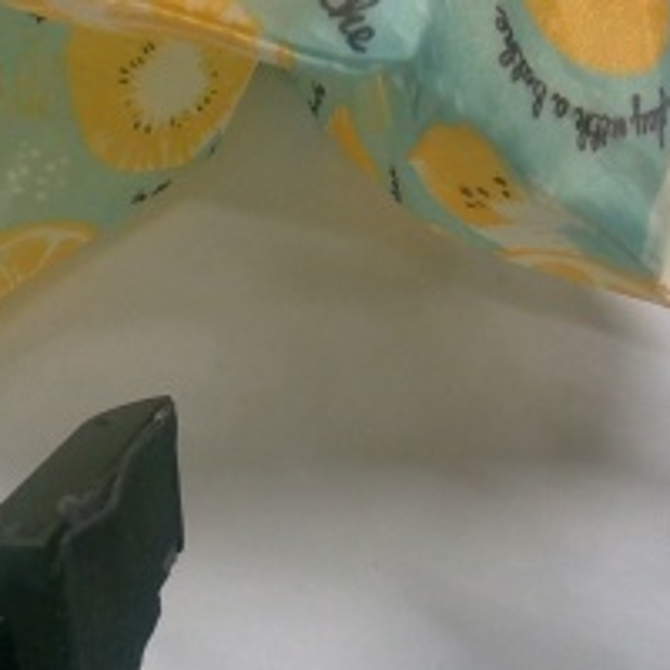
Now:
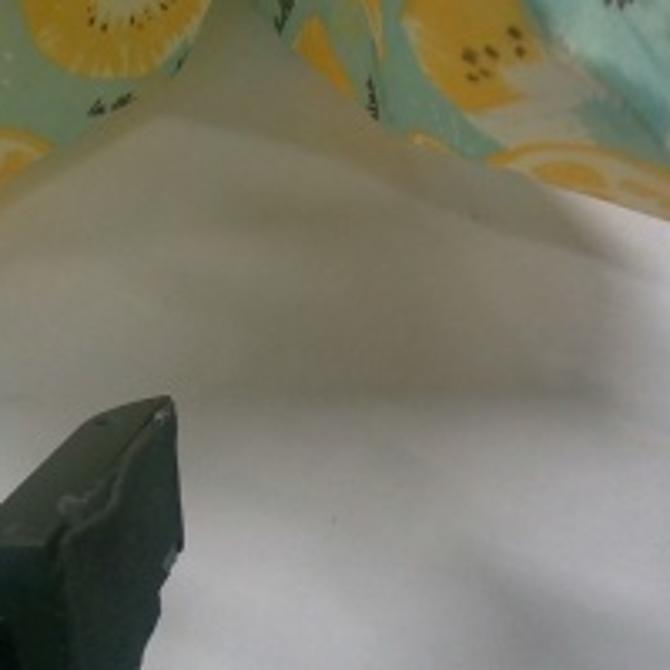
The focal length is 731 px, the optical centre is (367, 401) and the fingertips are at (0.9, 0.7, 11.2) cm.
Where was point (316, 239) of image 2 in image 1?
[344, 312]
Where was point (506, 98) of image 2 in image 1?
[500, 221]
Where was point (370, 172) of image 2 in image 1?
[393, 250]
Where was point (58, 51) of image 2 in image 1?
[107, 153]
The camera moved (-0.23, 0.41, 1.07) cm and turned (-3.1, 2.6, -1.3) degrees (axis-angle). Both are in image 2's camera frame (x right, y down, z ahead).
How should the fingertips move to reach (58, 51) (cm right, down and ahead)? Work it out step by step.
Match in image 1: (107, 153)
Lens distortion: small
With the camera's turn undone = (107, 153) rotated by (3.1, -2.6, 1.3) degrees = (70, 97)
Shift in y = 97 - 51 = 46 px
Pixels from centre = 97 - 401 = -304 px
Depth = (focal length * move down - pixels from centre * move ahead) / shift = (731 * 0.41 - (-304) * 1.07) / 46 = (299.71 - (-325.28)) / 46 = 624.99 / 46 = 13.6 cm
Right of the camera = (x - centre x) * depth / focal length = (58 - 367) * 13.6 / 731 = -5.7 cm
Down from the camera = (y - centre y) * depth / focal length = (51 - 401) * 13.6 / 731 = -6.5 cm
From the fingertips = (right, down, depth) - fingertips = (-5.7, -6.5, 13.6) - (0.9, 0.7, 11.2) = (-6.6, -7.2, 2.4) cm
Would the fingertips close on that exact spot? no
